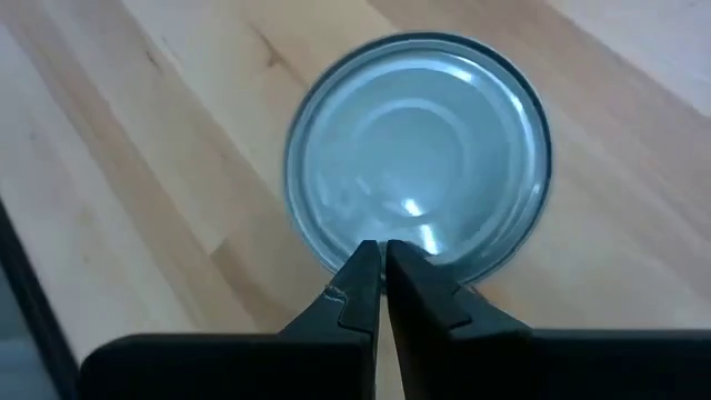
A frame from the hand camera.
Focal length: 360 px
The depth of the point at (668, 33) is 12.7 cm.
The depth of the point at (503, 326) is 5.9 cm.
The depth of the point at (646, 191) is 12.5 cm.
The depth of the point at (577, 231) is 13.0 cm.
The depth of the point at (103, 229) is 19.4 cm.
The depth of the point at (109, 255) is 19.1 cm.
